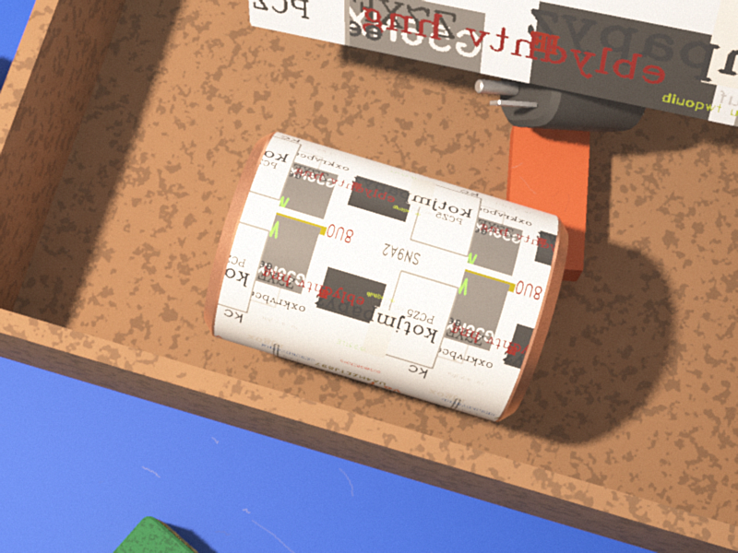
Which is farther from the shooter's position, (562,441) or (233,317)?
(562,441)

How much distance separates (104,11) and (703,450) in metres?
0.280

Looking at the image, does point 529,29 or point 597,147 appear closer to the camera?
point 529,29

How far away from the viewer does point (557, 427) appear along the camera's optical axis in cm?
52.9

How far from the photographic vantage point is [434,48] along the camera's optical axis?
1.595 feet

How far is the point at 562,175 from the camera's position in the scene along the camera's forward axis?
1.752 feet

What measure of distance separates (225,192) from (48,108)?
76 millimetres

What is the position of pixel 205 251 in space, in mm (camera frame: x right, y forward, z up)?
(-63, 546, 10)

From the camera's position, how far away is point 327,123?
1.830 ft

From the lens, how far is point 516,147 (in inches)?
21.12

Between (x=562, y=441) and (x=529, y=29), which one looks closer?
(x=529, y=29)

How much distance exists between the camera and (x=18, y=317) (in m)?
0.466

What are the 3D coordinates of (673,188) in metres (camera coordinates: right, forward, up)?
(0.118, 0.551, 0.034)

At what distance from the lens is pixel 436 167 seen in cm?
55.3

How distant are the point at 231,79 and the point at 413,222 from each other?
0.136m

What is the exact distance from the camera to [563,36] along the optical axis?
1.529 ft

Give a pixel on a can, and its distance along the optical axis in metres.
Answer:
(386, 276), 0.456 metres

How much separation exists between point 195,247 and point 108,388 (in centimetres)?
6.3
